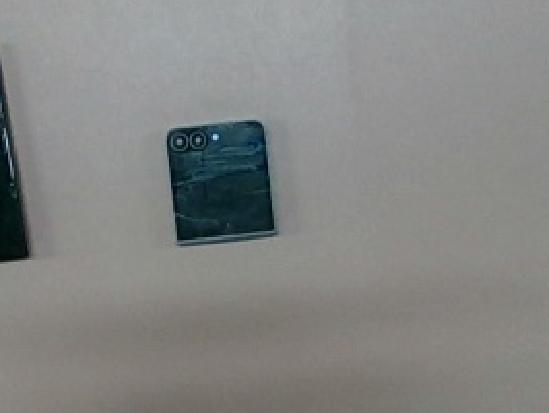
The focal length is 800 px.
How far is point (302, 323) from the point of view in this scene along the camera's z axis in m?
0.591

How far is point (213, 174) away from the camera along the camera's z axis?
57.0 cm

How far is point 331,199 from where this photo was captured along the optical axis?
0.582 metres

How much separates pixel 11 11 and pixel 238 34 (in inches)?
6.43

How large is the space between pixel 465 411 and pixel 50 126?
369mm

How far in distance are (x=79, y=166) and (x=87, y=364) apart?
14.8 centimetres

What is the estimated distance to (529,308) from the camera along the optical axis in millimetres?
596

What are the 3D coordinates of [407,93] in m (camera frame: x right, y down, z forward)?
(0.093, -0.079, 0.576)

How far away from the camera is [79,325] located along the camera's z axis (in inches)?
23.04

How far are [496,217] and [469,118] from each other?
74 mm

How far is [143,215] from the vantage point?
0.578 m

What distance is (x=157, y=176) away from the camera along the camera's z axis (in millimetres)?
576

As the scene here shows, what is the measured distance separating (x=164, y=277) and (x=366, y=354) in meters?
0.159

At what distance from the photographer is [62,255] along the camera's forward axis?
0.579m

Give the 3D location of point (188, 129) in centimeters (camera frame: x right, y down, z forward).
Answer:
(-6.2, -5.5, 56.7)

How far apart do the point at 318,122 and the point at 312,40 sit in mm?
58

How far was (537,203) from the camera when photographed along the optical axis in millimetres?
587

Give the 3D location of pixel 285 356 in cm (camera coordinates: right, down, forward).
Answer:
(0.7, 11.0, 59.3)
